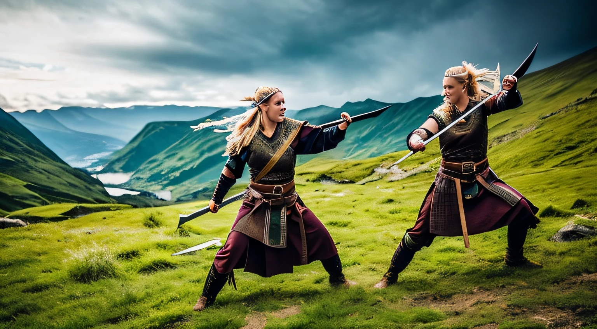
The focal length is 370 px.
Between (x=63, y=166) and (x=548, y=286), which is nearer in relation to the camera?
(x=548, y=286)

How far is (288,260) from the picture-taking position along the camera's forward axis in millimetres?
4246

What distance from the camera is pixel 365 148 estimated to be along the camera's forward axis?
1727cm

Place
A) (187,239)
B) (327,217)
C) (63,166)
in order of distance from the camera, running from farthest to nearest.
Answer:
1. (63,166)
2. (327,217)
3. (187,239)

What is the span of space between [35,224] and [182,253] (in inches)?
198

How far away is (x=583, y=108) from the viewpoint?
23.2 feet

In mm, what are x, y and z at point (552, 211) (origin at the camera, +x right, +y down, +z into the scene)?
(3796, 706, 5477)

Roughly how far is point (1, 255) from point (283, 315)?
17.1 ft

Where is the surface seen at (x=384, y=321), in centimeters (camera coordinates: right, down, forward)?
(88, 161, 375)

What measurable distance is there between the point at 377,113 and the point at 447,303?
222 cm

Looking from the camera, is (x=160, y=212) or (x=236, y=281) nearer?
(x=236, y=281)

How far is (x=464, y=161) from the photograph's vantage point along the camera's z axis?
4.18m

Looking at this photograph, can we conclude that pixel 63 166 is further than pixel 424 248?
Yes

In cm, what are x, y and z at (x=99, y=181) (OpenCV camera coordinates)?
(-863, 73, 1591)

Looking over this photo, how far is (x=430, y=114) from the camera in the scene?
169 inches

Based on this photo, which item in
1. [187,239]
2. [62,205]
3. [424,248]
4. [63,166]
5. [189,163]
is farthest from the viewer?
[189,163]

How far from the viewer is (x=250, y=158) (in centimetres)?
424

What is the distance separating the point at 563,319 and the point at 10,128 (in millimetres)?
15989

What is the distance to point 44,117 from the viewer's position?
1675cm

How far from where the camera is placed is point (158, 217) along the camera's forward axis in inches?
356

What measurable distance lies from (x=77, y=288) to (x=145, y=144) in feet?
48.0

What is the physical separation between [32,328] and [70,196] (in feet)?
32.8

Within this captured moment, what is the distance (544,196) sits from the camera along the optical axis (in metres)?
6.14
